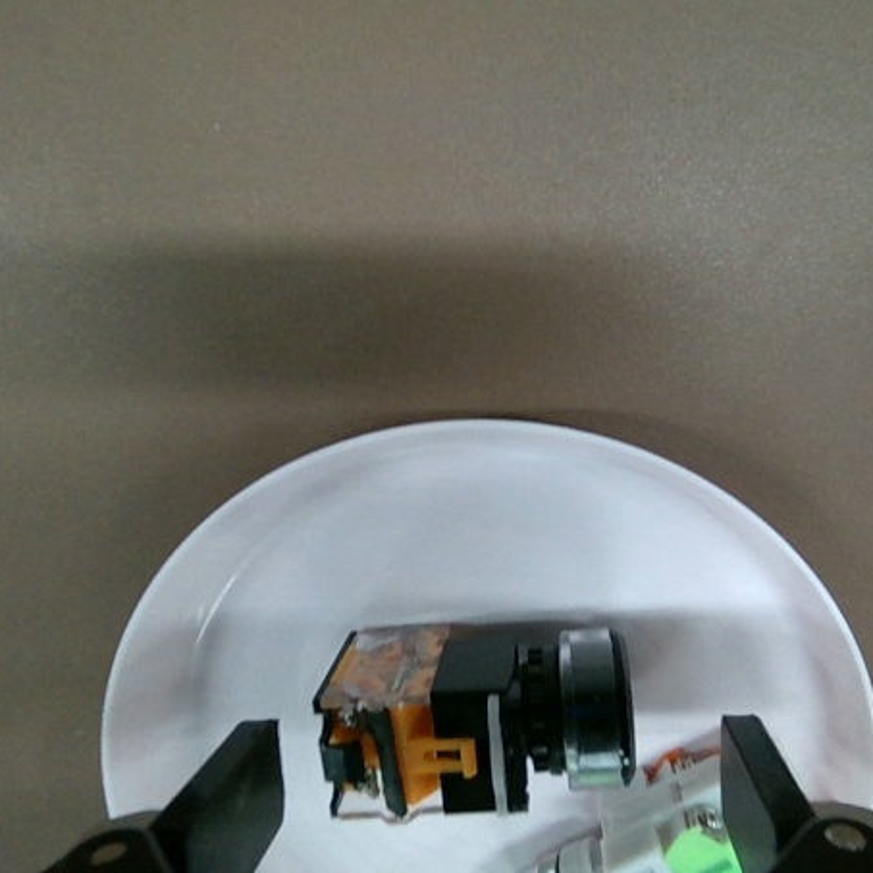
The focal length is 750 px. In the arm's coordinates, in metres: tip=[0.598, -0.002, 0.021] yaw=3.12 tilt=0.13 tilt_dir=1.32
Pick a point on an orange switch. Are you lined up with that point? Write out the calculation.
Orange switch: pixel (478, 723)
Spot straight below the gripper: (500, 731)
Gap right in the picture ≈ -0.004 m
Gap up in the picture ≈ 0.007 m
Picture right, in the arm's axes = (cos(yaw), sin(yaw)) = (cos(3.12), sin(3.12)) = (-1.000, 0.022)
Picture up, in the arm's axes = (-sin(yaw), cos(yaw)) = (-0.022, -1.000)
Move = gap right × picture right + gap up × picture up = -0.004 × (-1.000, 0.022) + 0.007 × (-0.022, -1.000) = (0.004, -0.007) m
Goal = tip + move = (0.598, -0.002) + (0.004, -0.007) = (0.602, -0.009) m
Distance to move = √(0.004² + (-0.007)²) = 0.008 m
Lined up (within 0.02 m)? 0.008 < 0.02, so yes
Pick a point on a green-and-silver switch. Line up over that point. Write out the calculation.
Green-and-silver switch: pixel (633, 870)
Spot straight below the gripper: (500, 731)
Gap right in the picture ≈ 0.030 m
Gap up in the picture ≈ -0.034 m
Picture right, in the arm's axes = (cos(yaw), sin(yaw)) = (cos(3.12), sin(3.12)) = (-1.000, 0.022)
Picture up, in the arm's axes = (-sin(yaw), cos(yaw)) = (-0.022, -1.000)
Move = gap right × picture right + gap up × picture up = 0.030 × (-1.000, 0.022) + (-0.034) × (-0.022, -1.000) = (-0.029, 0.035) m
Goal = tip + move = (0.598, -0.002) + (-0.029, 0.035) = (0.569, 0.033) m
Distance to move = √((-0.029)² + 0.035²) = 0.045 m
Already lined up (within 0.02 m)? 0.045 ≥ 0.02, so no
